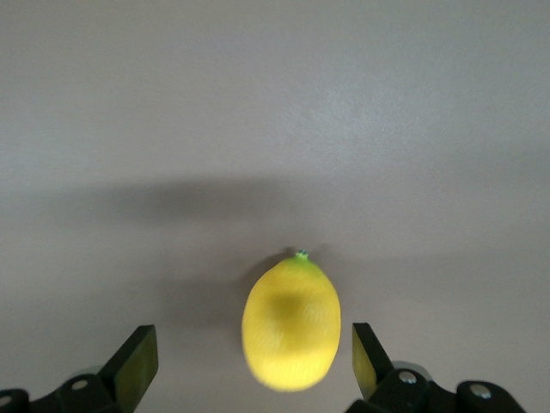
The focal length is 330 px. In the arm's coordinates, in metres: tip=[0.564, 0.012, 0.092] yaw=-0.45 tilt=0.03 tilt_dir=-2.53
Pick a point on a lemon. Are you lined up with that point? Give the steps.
Lemon: at (290, 317)
Going straight down, the gripper lands at: (261, 284)
Offset right in the picture: about 0.019 m
Offset up in the picture: about -0.014 m
Picture right, in the arm's axes = (cos(yaw), sin(yaw)) = (cos(-0.45), sin(-0.45)) = (0.900, -0.435)
Picture up, in the arm's axes = (-sin(yaw), cos(yaw)) = (0.435, 0.900)
Move = offset right * picture right + offset up * picture up = 0.019 * (0.900, -0.435) + (-0.014) * (0.435, 0.900) = (0.011, -0.021) m
New position = tip + move = (0.564, 0.012) + (0.011, -0.021) = (0.575, -0.009) m
Distance to move = sqrt(0.011^2 + (-0.021)^2) = 0.024 m
Lined up (within 0.02 m)? 0.024 >= 0.02, so no
